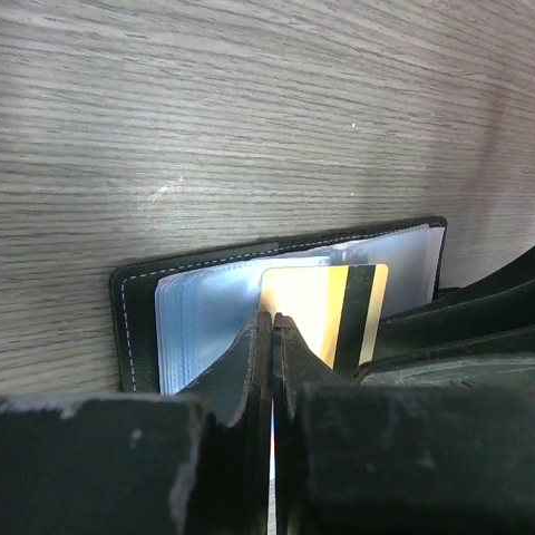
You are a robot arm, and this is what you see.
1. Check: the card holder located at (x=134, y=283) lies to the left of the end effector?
Yep
